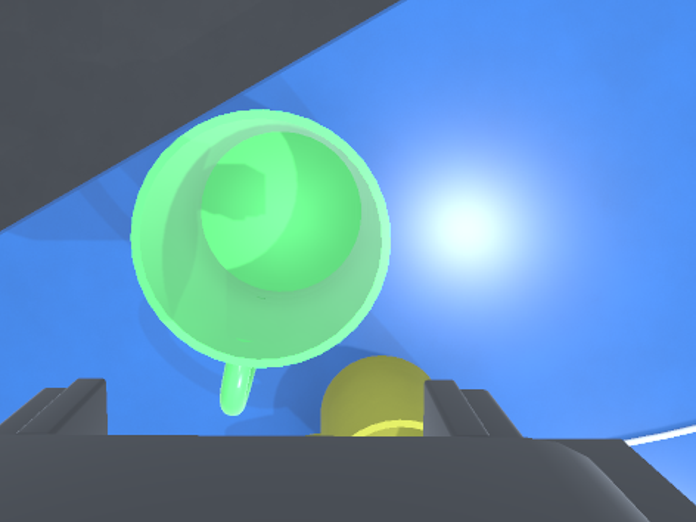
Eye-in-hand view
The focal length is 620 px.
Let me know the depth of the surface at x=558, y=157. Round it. 32 cm.
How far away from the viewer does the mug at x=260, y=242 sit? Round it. Roughly 32 cm from the viewpoint.
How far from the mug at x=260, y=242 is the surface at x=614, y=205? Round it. Close to 18 cm.
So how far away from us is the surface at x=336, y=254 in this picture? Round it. I'd say 32 cm.
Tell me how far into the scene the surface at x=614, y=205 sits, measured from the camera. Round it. I'd estimate 33 cm.
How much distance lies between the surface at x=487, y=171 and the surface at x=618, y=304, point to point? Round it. Somewhere around 10 cm.
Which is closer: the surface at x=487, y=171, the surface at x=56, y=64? Closer: the surface at x=487, y=171
